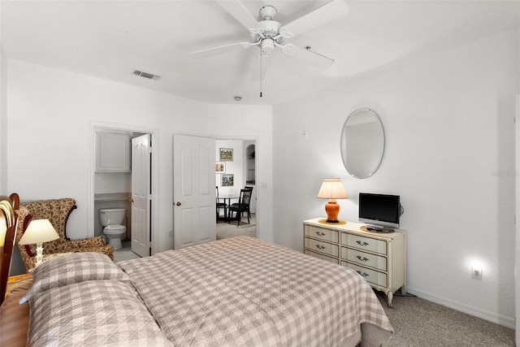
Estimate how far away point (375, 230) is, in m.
2.861
